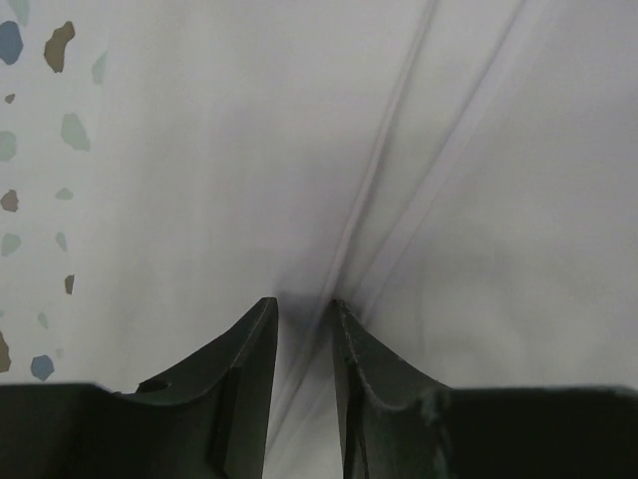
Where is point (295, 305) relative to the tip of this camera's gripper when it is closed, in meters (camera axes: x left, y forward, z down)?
(0.004, 0.009, 0.001)

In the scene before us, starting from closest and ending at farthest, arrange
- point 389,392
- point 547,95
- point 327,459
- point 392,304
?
1. point 389,392
2. point 547,95
3. point 392,304
4. point 327,459

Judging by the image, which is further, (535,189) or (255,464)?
(535,189)

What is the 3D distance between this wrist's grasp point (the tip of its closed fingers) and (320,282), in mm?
12

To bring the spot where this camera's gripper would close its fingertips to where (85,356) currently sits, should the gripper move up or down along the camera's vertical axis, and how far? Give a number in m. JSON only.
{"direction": "down", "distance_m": 0.030}

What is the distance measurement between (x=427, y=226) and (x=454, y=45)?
0.197 ft

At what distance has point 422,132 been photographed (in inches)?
5.22

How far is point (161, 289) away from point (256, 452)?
9.1cm

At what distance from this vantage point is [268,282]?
0.157 m

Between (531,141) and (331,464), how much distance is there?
0.497 feet

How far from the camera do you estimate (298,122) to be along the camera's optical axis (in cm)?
13.9

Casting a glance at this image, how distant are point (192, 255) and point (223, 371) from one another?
0.295ft

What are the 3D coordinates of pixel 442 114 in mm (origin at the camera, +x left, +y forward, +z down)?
(-39, 130, -43)

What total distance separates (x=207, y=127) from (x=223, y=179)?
2.0 cm

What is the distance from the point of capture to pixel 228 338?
0.331 feet

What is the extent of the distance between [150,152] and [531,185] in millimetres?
141

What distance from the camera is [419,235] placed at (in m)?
0.143

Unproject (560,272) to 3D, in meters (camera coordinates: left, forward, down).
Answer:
(-0.084, 0.137, 0.011)

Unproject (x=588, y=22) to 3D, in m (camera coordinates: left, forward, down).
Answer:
(-0.079, 0.115, -0.066)

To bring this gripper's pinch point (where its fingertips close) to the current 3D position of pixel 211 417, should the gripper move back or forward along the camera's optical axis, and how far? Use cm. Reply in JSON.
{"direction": "back", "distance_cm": 8.8}

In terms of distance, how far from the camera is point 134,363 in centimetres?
18.0

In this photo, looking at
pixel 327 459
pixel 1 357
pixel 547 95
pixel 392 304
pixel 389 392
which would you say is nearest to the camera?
pixel 389 392

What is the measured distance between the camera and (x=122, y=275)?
16.8 cm

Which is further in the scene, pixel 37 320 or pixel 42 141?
pixel 37 320

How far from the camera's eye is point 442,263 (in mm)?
143

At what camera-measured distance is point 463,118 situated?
12.9cm

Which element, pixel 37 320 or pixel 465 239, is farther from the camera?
pixel 37 320
